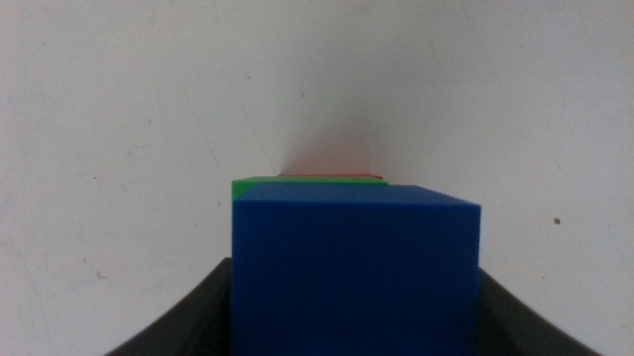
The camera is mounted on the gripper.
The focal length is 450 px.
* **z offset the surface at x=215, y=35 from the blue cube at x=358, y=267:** 13.7 centimetres.
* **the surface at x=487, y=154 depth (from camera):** 23.7 centimetres.
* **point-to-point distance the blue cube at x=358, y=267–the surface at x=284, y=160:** 14.0 centimetres.
